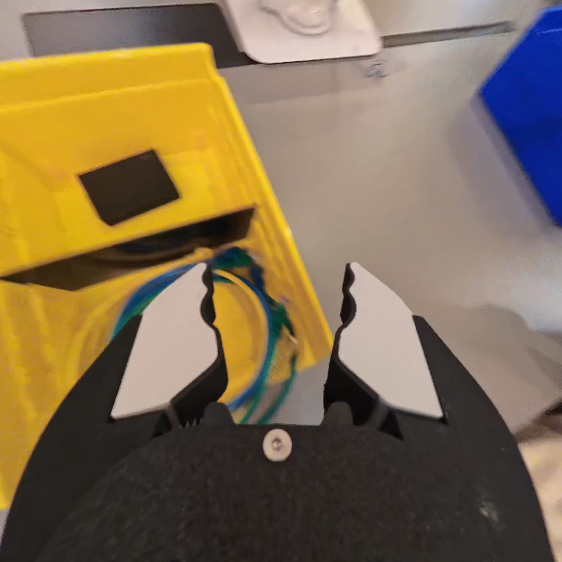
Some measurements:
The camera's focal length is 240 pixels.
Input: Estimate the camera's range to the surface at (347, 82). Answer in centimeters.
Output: 36.3
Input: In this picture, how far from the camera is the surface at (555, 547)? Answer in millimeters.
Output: 267
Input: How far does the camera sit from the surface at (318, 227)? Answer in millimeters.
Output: 303
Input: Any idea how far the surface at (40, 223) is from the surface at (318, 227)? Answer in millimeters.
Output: 287
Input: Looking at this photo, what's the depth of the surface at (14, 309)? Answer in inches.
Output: 6.7
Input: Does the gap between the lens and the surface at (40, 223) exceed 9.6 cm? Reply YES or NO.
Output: YES
